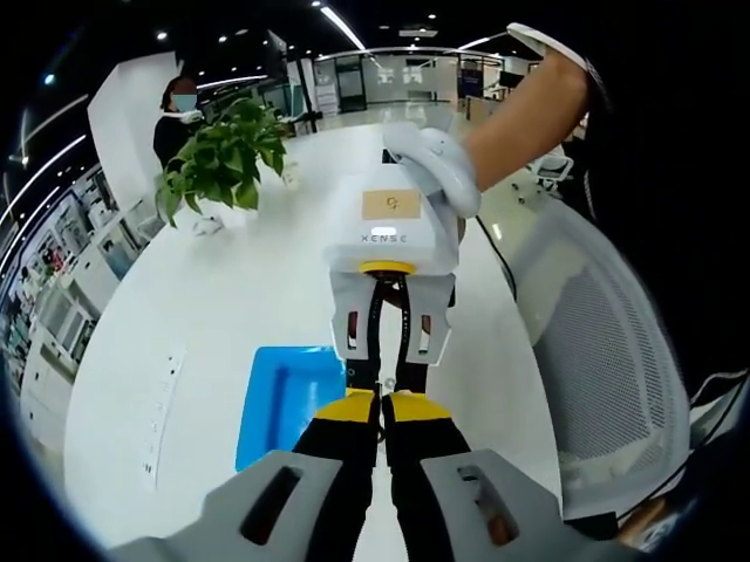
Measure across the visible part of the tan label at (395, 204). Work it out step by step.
True size ≈ 2.5 cm
Edges: (362, 204), (420, 204)
Size in pixels = 420 − 362 = 58 px
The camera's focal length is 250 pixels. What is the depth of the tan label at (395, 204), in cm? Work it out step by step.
Distance from the camera = focal length × true size ÷ size in pixels = 250 × 2.5 ÷ 58 = 10.8 cm
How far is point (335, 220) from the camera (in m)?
0.105
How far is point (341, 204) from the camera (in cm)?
10.7
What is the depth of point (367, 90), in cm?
449.8
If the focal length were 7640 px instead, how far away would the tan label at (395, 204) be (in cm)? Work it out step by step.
Distance from the camera = focal length × true size ÷ size in pixels = 7640 × 2.5 ÷ 58 = 329.3 cm
